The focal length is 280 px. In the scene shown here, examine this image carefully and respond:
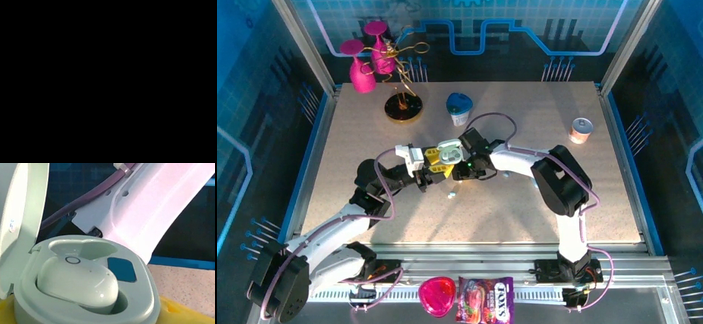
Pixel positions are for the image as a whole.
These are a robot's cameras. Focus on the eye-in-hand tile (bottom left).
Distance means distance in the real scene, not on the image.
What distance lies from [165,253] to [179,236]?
0.212ft

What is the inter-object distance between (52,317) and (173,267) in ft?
2.264

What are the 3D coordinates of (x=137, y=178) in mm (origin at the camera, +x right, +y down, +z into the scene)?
(23, -49, 210)

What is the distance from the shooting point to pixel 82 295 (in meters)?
0.075

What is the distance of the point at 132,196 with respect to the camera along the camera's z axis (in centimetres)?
20.5

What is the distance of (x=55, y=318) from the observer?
0.069 m

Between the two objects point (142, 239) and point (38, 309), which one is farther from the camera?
point (142, 239)

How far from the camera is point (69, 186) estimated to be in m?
0.790

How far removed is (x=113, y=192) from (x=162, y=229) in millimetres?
48

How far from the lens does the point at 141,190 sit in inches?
8.10

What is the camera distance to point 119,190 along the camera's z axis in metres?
0.215

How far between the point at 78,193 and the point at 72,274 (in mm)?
735

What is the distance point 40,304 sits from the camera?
0.071m

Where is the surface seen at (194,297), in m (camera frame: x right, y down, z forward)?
(0.182, 0.113, 0.613)

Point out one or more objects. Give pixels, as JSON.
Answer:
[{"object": "lid", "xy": [1, 227]}]

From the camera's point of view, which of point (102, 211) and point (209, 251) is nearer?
point (102, 211)

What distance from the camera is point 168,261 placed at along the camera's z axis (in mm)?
788

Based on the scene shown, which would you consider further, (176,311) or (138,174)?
(138,174)
